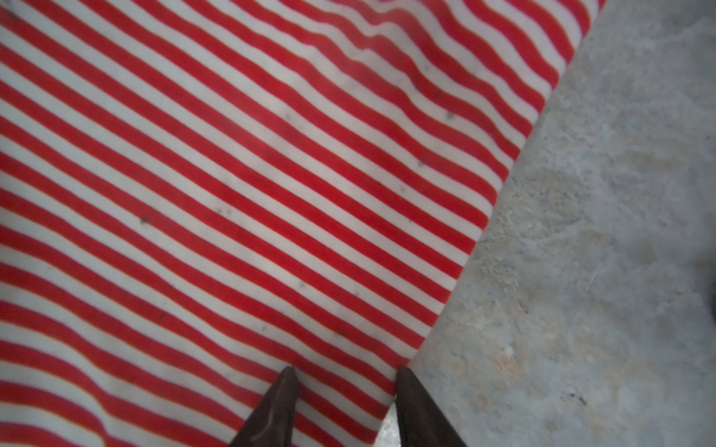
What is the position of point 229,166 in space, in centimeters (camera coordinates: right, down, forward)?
(-4.3, -2.4, 9.2)

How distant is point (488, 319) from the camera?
0.10m

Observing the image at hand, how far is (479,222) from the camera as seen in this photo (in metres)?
0.10

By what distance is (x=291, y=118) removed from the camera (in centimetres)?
9.3

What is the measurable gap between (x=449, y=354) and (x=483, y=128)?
0.281 feet

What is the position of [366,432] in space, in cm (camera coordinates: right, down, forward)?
(0.8, 7.2, 9.8)

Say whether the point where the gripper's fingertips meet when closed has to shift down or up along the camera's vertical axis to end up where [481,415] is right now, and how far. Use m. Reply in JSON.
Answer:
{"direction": "down", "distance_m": 0.019}

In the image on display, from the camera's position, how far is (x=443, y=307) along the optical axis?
0.10m

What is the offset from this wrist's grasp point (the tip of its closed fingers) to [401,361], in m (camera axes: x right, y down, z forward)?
(0.022, -0.005, 0.004)

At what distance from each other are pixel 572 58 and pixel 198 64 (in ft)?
0.47

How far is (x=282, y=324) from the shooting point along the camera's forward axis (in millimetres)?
95

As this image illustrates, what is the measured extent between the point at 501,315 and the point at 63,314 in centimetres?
16.7

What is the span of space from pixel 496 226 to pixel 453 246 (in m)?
0.02

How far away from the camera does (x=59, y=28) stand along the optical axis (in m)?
0.09

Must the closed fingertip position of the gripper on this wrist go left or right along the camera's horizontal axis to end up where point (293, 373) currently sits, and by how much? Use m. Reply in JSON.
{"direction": "left", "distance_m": 0.018}

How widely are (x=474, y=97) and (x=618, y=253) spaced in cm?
8.9

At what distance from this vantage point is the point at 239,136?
9.2cm

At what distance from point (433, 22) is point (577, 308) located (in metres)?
0.12

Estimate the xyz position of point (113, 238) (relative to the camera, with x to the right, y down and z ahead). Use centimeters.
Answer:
(-8.4, 0.1, 9.0)

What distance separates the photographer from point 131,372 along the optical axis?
0.302 ft

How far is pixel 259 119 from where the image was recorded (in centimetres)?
9.2

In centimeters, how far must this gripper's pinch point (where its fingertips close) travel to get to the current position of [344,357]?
0.7
